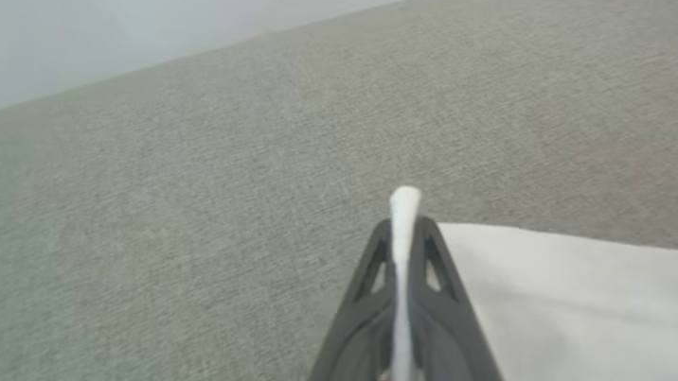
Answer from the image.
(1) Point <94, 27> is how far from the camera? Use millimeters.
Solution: 451 millimeters
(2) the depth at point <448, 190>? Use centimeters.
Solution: 18.6 centimeters
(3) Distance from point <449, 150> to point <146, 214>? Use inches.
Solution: 5.3 inches
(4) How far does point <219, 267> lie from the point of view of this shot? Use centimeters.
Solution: 17.7 centimeters
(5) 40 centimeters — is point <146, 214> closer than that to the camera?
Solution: yep
